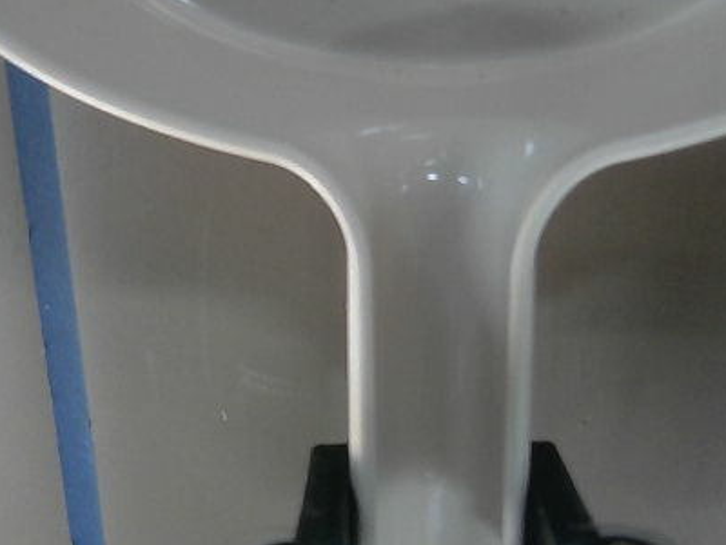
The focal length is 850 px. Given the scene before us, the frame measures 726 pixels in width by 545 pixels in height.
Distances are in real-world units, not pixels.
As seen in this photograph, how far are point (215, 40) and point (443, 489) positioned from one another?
104 millimetres

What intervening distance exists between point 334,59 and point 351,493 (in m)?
0.094

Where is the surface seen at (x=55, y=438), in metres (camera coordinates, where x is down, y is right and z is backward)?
(0.045, -0.083, -0.230)

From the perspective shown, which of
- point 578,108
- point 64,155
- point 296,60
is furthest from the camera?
point 64,155

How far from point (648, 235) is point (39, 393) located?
162 mm

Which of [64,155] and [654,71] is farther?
[64,155]

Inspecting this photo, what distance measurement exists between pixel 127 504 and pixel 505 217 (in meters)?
0.147

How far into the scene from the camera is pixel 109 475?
23.2cm

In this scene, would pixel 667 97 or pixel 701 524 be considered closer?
pixel 667 97

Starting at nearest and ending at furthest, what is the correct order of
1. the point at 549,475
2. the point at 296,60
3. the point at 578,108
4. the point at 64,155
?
the point at 549,475
the point at 578,108
the point at 296,60
the point at 64,155

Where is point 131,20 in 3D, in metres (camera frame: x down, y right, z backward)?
(-0.051, -0.047, -0.175)

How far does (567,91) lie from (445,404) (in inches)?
2.70

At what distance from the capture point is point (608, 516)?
22.5 centimetres

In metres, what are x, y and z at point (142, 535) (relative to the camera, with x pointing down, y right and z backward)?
(0.074, -0.062, -0.237)

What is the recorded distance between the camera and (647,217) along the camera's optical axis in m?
0.201

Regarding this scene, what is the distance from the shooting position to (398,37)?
18.5cm

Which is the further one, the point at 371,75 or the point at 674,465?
the point at 674,465

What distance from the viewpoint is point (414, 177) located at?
0.153 meters

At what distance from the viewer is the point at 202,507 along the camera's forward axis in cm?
23.3

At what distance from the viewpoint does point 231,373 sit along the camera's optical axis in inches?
8.69

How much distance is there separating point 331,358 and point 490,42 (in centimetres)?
8.7

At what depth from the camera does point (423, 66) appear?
186 mm

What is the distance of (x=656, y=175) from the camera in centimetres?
19.8
